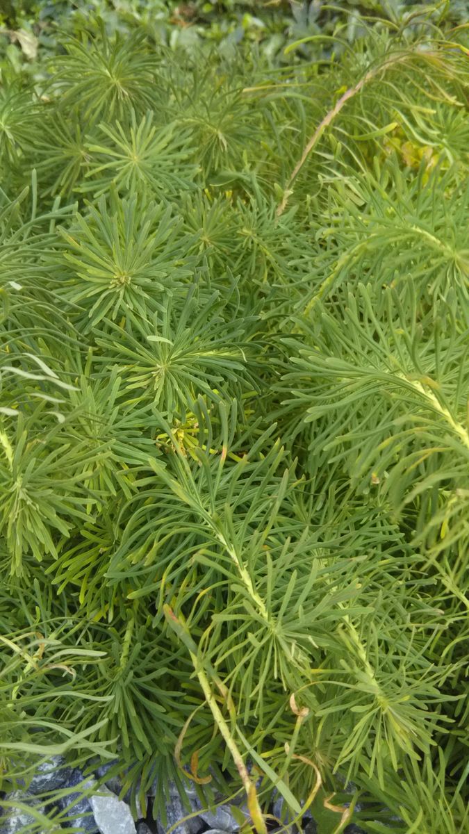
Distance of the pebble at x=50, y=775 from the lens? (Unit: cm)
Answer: 89.3
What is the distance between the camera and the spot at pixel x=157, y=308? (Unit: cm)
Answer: 89.7
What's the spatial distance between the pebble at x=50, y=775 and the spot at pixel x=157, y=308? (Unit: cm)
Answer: 36.4
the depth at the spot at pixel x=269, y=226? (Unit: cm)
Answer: 99.2
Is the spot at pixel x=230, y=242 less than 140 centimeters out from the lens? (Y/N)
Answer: Y
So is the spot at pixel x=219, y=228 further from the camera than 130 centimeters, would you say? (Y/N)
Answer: N
